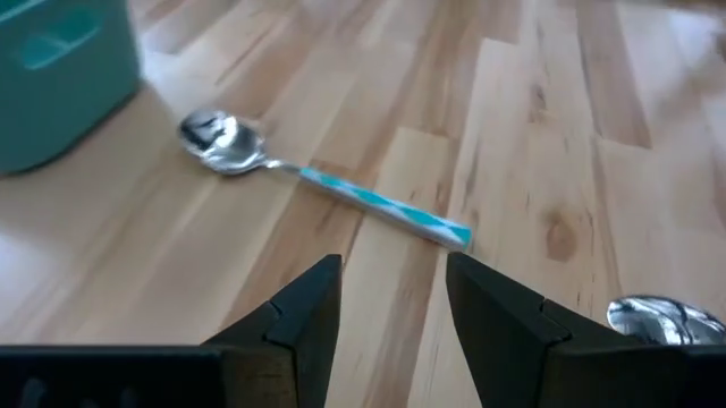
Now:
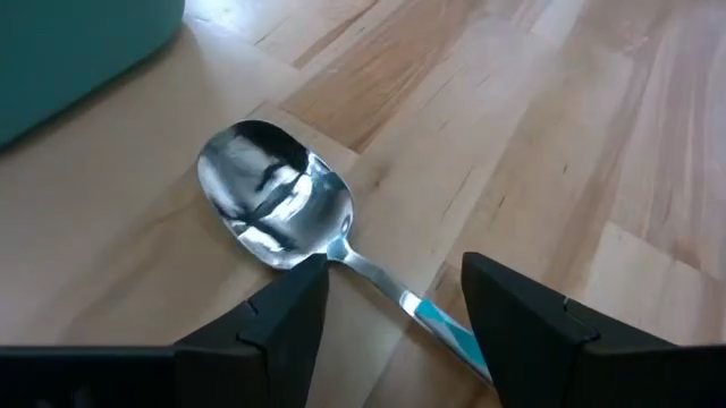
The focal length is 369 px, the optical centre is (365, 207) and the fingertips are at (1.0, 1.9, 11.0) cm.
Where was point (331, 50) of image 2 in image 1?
[236, 72]
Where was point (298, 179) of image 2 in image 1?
[226, 127]
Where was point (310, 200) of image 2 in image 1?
[235, 137]
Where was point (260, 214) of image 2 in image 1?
[211, 147]
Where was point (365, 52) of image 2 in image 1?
[256, 70]
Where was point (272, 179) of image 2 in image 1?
[212, 127]
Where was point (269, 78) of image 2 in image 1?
[201, 94]
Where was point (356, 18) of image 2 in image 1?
[248, 53]
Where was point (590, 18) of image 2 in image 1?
[391, 27]
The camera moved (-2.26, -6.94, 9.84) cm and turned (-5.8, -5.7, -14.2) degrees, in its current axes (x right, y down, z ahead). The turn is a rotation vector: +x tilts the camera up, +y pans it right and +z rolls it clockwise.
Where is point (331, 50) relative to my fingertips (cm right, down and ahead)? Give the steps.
Same point in image 1: (236, 72)
Lens distortion: small
With the camera's turn undone = (236, 72) rotated by (5.8, 5.7, 14.2) degrees = (313, 8)
Shift in y = 8 - 50 = -42 px
Pixels from centre = 8 - 207 = -199 px
Depth = (focal length * move down - pixels from centre * move ahead) / shift = (369 * (-6.94) - (-199) * 9.84) / (-42) = (-2560.86 - (-1958.16)) / (-42) = -602.7 / (-42) = 14.4 cm
Right of the camera = (x - centre x) * depth / focal length = (331 - 365) * 14.4 / 369 = -1.3 cm
Down from the camera = (y - centre y) * depth / focal length = (50 - 207) * 14.4 / 369 = -6.1 cm
Offset = (right, down, depth) - fingertips = (-1.3, -6.1, 14.4) - (1.0, 1.9, 11.0) = (-2.3, -8.0, 3.4) cm
Is that point where the fingertips would close? no
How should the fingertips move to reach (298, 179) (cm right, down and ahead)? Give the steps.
Same point in image 1: (226, 127)
Lens distortion: small
With the camera's turn undone = (226, 127) rotated by (5.8, 5.7, 14.2) degrees = (291, 63)
Shift in y = 63 - 179 = -116 px
Pixels from centre = 63 - 207 = -144 px
Depth = (focal length * move down - pixels from centre * move ahead) / shift = (369 * (-6.94) - (-144) * 9.84) / (-116) = (-2560.86 - (-1416.96)) / (-116) = -1143.9 / (-116) = 9.9 cm
Right of the camera = (x - centre x) * depth / focal length = (298 - 365) * 9.9 / 369 = -1.8 cm
Down from the camera = (y - centre y) * depth / focal length = (179 - 207) * 9.9 / 369 = -0.8 cm
Offset = (right, down, depth) - fingertips = (-1.8, -0.8, 9.9) - (1.0, 1.9, 11.0) = (-2.8, -2.7, -1.1) cm
Is that point where the fingertips would close? no
